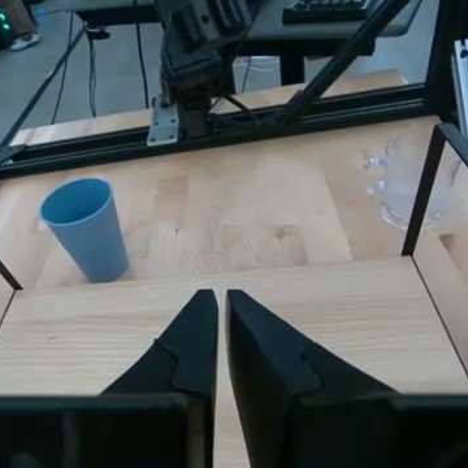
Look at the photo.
Question: Compared with the spot now at the image centre, does the blue cup slip out of the picture later or earlier when the camera turns right?
[1] earlier [2] later
Answer: [1] earlier

Question: Where should a robot be, left or right of the pale light-wood shelf board seen at [79, 330], to pull it away from the side edge of the picture it's nearest?
[1] right [2] left
Answer: [1] right

Question: Should a hand pushing the blue cup toward the gripper rest on its right side, camera's view?
[1] yes [2] no
Answer: [2] no

